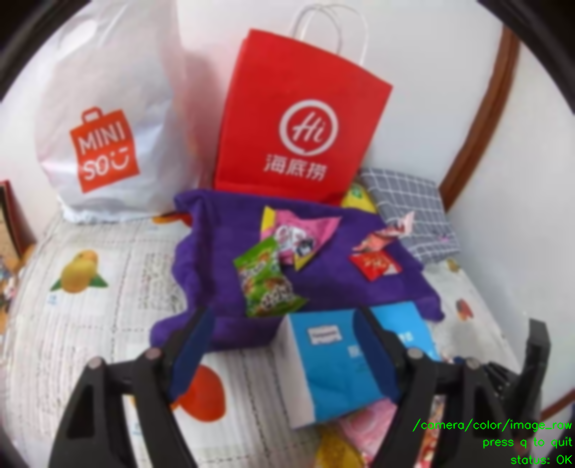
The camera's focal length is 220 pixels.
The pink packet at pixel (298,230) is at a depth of 0.24 metres.
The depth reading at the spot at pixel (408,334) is 0.17 metres.
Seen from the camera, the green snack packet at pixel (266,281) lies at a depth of 0.20 metres.
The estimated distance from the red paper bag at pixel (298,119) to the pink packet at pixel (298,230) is 0.15 metres.
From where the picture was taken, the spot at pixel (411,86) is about 0.33 metres away.
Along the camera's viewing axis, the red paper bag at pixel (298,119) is 0.26 metres out.
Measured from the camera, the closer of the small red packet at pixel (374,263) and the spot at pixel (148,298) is the spot at pixel (148,298).
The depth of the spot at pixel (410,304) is 0.21 metres.
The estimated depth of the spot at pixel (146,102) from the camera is 0.16 metres.
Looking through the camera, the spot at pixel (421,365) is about 0.06 metres away.
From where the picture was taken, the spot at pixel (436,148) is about 0.47 metres away.
